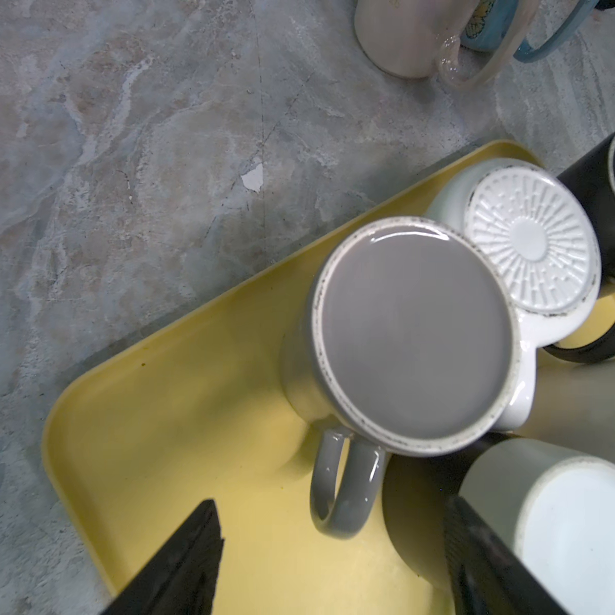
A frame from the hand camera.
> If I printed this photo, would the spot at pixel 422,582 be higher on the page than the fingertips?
no
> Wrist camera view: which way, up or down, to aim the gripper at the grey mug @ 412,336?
up
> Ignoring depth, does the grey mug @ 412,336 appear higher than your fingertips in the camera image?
yes
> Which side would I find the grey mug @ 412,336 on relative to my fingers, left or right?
right
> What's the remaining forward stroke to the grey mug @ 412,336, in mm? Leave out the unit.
39
